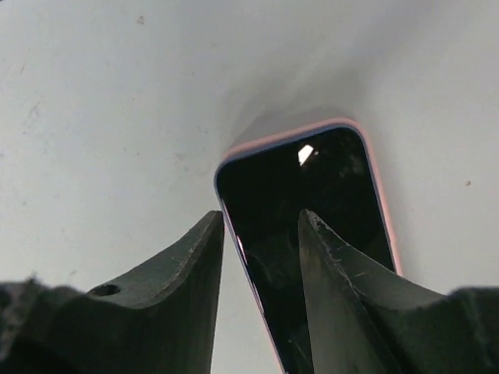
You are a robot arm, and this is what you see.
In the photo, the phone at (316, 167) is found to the right of the gripper.
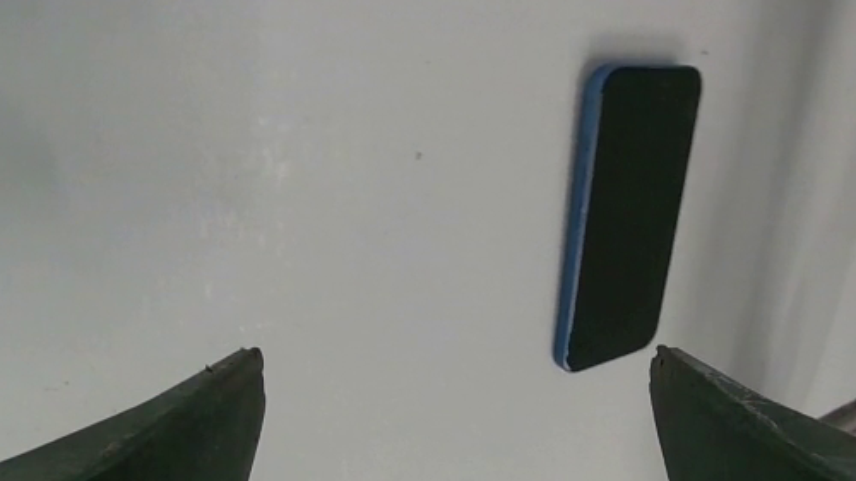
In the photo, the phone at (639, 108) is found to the right of the gripper.
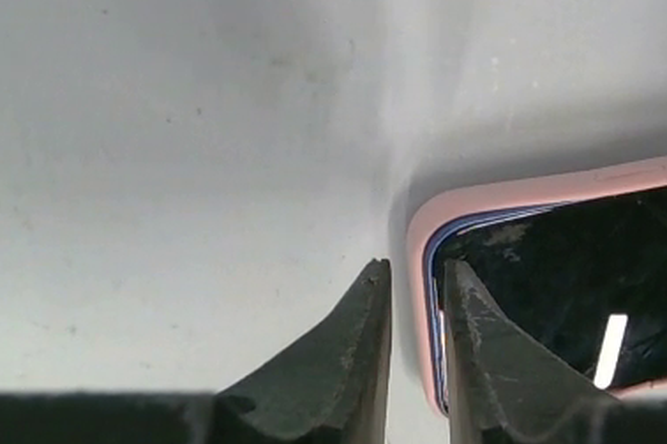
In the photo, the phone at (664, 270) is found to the right of the gripper.
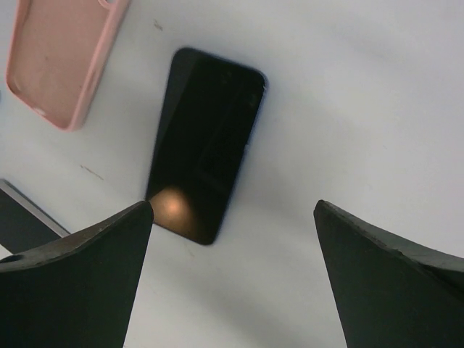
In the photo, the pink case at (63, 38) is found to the left of the gripper.
